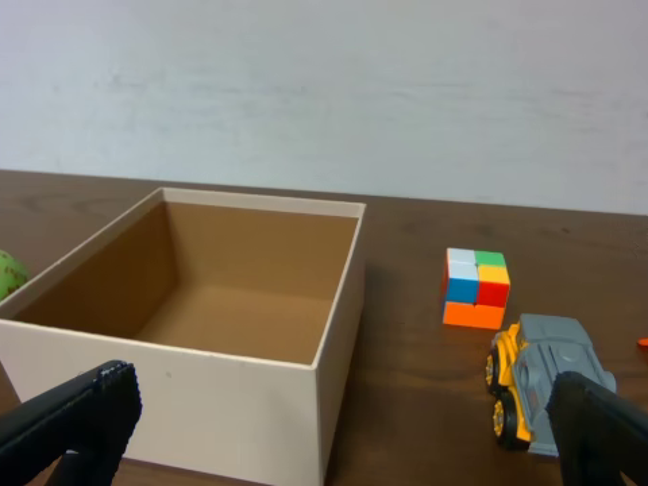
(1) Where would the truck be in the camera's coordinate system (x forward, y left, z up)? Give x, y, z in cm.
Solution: (25.9, -12.1, -6.4)
